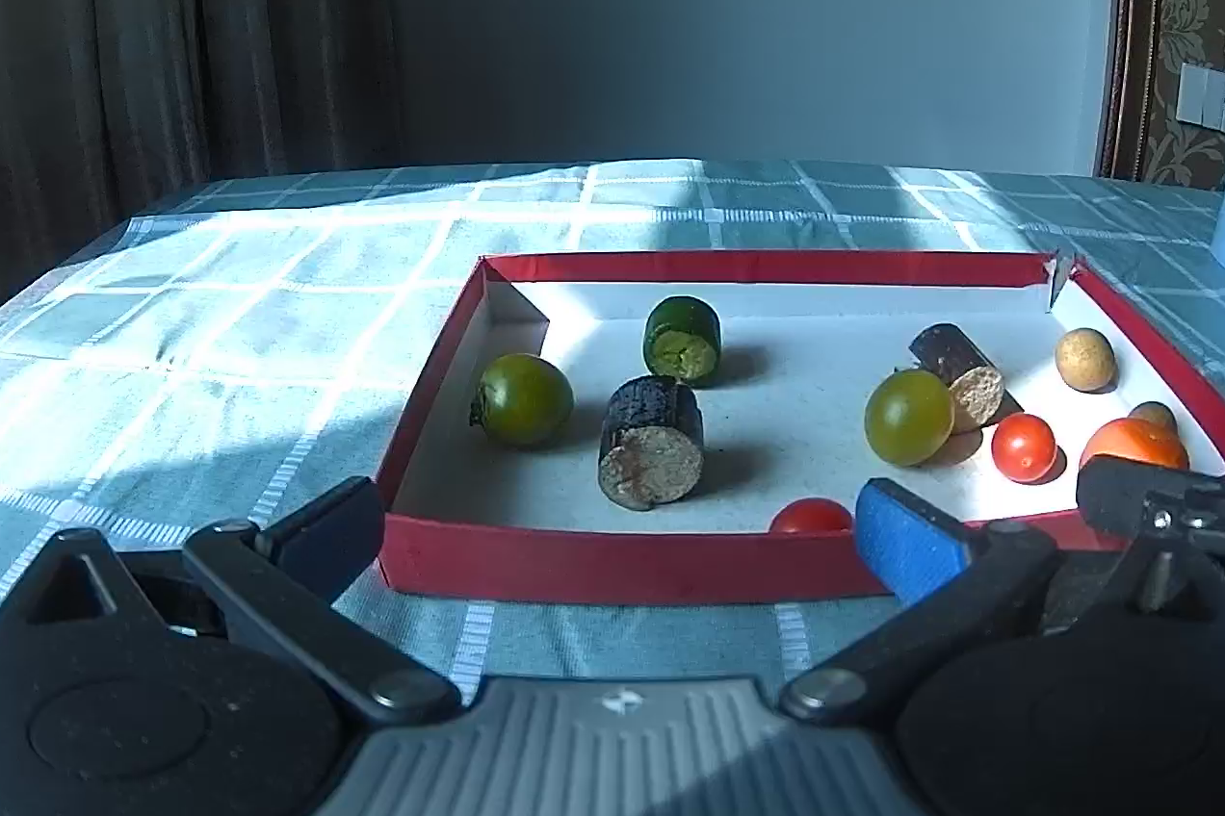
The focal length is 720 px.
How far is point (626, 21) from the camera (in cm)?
112.5
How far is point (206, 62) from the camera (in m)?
0.85
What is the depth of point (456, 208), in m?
0.50
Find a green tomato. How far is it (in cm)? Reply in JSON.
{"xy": [910, 413], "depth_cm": 23.9}
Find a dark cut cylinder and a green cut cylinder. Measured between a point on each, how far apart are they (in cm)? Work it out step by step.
Dark cut cylinder: pixel (653, 430), depth ~ 22.3 cm
Green cut cylinder: pixel (680, 347), depth ~ 29.3 cm
Gap across the image ~ 2.6 cm
Depth gap = 29.3 - 22.3 = 7.0 cm
Distance = sqrt(gap across the image**2 + depth gap**2) = sqrt(2.6**2 + 7.0**2) = 7.5 cm
